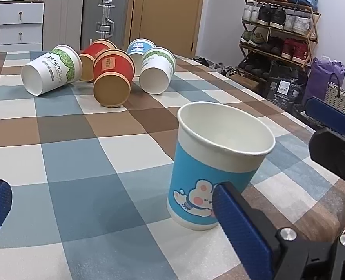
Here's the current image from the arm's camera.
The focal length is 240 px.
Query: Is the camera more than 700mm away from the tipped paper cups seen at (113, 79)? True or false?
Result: False.
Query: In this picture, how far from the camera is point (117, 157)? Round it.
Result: About 25cm.
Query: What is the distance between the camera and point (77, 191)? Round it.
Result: About 19cm.
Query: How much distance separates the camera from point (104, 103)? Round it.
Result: About 34cm.
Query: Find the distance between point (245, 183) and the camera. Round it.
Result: About 16cm.
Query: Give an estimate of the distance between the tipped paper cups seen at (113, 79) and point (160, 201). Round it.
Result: About 19cm.
